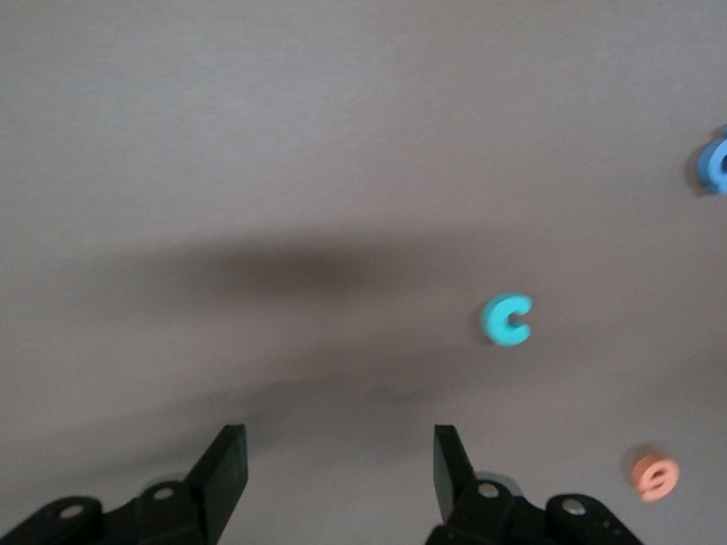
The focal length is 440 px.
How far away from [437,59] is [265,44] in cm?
7.3

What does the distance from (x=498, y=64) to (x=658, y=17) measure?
0.084 metres

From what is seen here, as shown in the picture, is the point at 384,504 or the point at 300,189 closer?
the point at 300,189

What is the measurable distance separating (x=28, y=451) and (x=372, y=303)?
0.164 meters

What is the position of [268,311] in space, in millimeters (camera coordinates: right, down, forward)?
(-44, 15, 199)

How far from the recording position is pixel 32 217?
0.173 meters

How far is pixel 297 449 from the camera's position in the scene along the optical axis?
21.5 centimetres

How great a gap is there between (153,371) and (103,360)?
0.069ft

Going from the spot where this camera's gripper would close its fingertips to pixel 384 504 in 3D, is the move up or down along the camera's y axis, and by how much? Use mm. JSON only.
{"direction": "down", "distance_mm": 58}

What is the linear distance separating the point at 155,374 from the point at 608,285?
0.228 meters

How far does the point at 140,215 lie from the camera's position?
18.0cm

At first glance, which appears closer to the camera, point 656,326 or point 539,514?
point 539,514

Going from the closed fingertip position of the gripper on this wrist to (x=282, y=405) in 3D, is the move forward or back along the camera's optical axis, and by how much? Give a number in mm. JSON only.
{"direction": "forward", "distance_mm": 45}

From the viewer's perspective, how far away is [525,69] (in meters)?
0.199

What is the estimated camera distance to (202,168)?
7.14 inches

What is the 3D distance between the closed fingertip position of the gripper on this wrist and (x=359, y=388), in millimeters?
52

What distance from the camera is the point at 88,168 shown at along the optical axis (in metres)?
0.173

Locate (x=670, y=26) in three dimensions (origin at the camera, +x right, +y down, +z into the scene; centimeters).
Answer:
(14.5, -12.0, 20.9)

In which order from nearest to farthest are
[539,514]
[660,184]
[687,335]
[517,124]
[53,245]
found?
[539,514]
[53,245]
[517,124]
[660,184]
[687,335]

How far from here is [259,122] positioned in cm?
18.2

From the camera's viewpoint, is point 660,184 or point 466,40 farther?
point 660,184

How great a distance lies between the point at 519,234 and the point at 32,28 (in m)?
0.216

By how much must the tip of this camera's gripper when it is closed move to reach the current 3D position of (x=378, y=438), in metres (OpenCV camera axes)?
(0.016, 0.020, 0.059)

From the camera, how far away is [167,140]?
176mm

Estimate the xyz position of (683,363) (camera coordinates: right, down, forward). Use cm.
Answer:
(18.3, 5.0, 25.3)

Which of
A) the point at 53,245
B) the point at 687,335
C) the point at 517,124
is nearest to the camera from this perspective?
the point at 53,245

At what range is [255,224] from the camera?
0.190m
